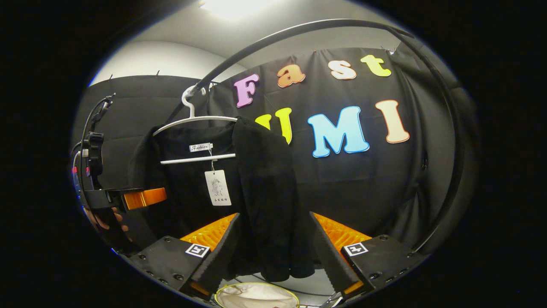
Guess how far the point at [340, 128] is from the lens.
758 mm

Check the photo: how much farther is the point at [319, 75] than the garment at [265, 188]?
566 mm

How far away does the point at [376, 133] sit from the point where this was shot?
642 mm

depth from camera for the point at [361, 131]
691 mm

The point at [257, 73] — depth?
1052 mm

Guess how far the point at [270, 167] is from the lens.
260 mm

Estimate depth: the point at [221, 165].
270 mm

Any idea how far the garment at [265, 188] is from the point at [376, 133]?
768 mm

